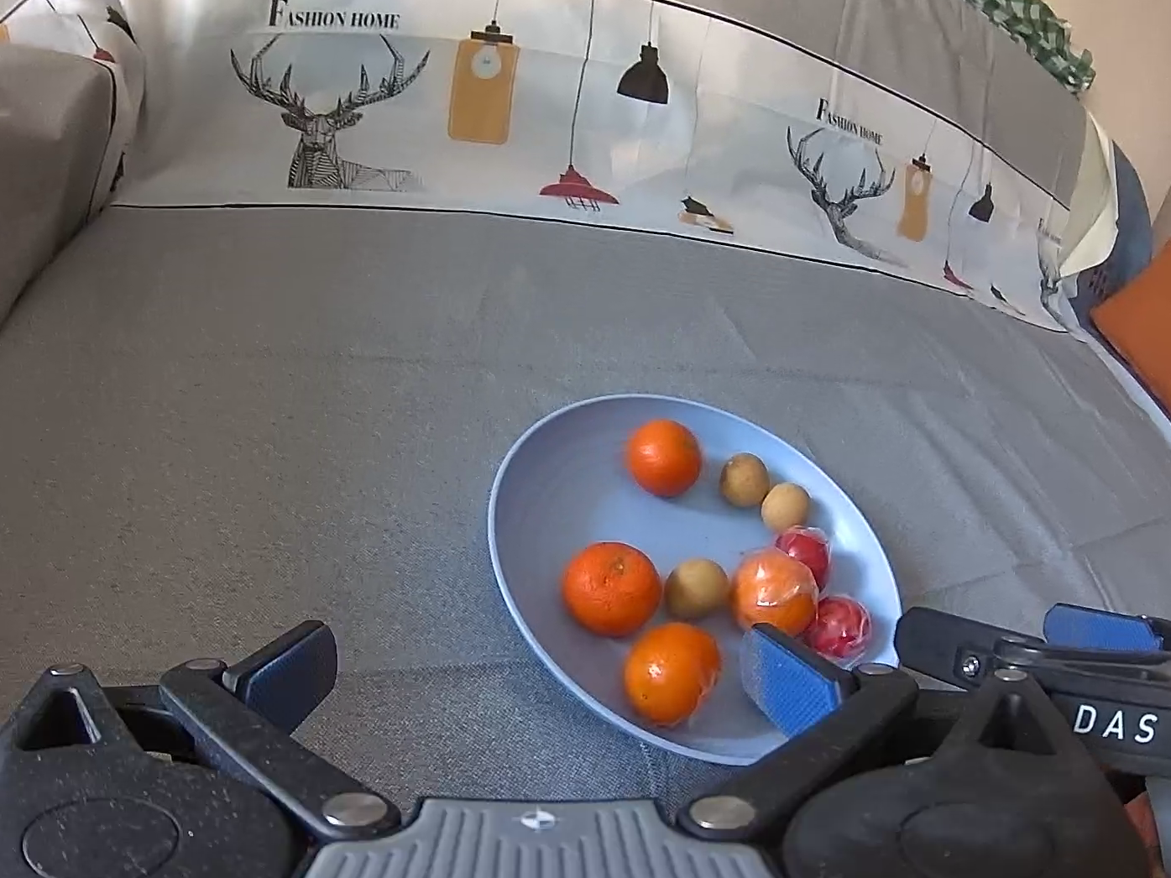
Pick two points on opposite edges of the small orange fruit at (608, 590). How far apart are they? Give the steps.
True size: about 3.6 cm
Edge pixels: (578, 621), (644, 554)
Apparent size = sqrt((644 - 578)^2 + (621 - 554)^2) = 94 px
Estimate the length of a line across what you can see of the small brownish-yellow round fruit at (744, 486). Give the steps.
True size: about 2.8 cm
Edge pixels: (744, 452), (744, 507)
Apparent size = 507 - 452 = 55 px
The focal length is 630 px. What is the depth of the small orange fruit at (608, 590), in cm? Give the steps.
Depth = focal length * true size / apparent size = 630 * 3.6 / 94 = 24.1 cm
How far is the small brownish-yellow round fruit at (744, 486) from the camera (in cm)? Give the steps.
Depth = focal length * true size / apparent size = 630 * 2.8 / 55 = 32.1 cm
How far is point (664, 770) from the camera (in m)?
0.210
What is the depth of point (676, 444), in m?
0.294
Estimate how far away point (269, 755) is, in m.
0.069
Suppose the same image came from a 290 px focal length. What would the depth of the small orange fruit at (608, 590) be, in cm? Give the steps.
Depth = focal length * true size / apparent size = 290 * 3.6 / 94 = 11.1 cm
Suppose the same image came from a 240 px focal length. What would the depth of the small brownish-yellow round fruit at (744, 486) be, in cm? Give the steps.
Depth = focal length * true size / apparent size = 240 * 2.8 / 55 = 12.2 cm
